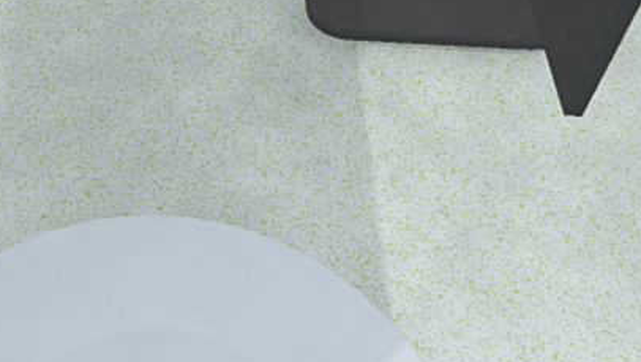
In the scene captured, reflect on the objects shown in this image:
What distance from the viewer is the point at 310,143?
583 mm

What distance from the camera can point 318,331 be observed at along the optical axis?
49.3cm

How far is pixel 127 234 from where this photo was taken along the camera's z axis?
50.3cm

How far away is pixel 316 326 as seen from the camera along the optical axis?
49.4 cm

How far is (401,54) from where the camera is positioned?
64.0cm

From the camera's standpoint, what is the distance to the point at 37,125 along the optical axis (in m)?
0.560

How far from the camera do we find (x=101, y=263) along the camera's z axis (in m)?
0.494

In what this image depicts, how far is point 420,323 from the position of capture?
1.705 feet
